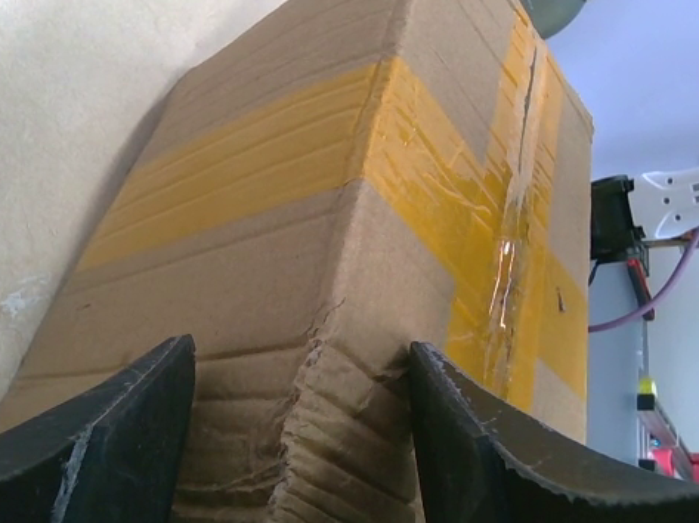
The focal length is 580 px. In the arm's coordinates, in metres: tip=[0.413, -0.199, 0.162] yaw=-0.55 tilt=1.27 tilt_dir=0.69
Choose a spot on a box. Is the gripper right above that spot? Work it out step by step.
Box: at (336, 207)
Spot straight below the gripper: (298, 350)
Gap right in the image ≈ -0.003 m
Gap up in the image ≈ 0.035 m
Image right, in the arm's axes = (cos(yaw), sin(yaw)) = (cos(-0.55), sin(-0.55)) = (0.853, -0.523)
Image up, in the arm's axes = (-sin(yaw), cos(yaw)) = (0.523, 0.853)
Move = gap right · image right + gap up · image up = -0.003 · (0.853, -0.523) + 0.035 · (0.523, 0.853) = (0.016, 0.031) m
New position = tip + move = (0.413, -0.199) + (0.016, 0.031) = (0.429, -0.168) m
Length of the move = √(0.016² + 0.031²) = 0.035 m
Lined up (within 0.02 m)? 0.035 ≥ 0.02, so no
